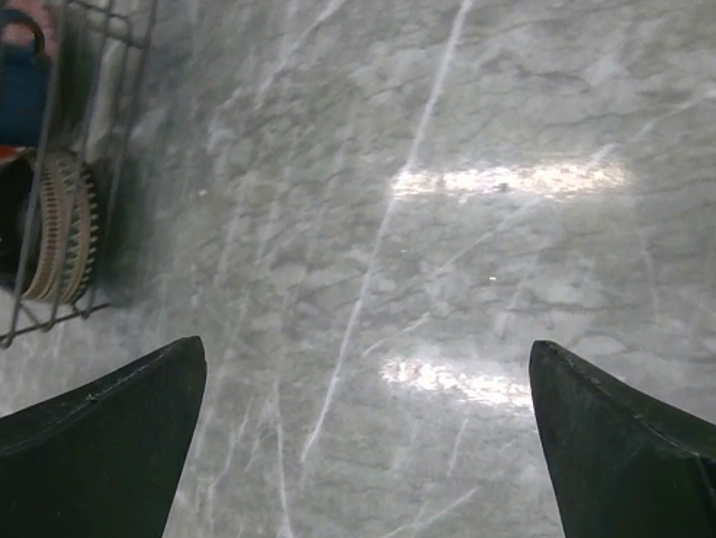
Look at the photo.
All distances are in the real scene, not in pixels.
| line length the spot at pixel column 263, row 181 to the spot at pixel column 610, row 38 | 7.6 inches. |
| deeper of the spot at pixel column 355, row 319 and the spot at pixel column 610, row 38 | The spot at pixel column 355, row 319. |
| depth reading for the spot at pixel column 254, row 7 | 13.0 inches. |
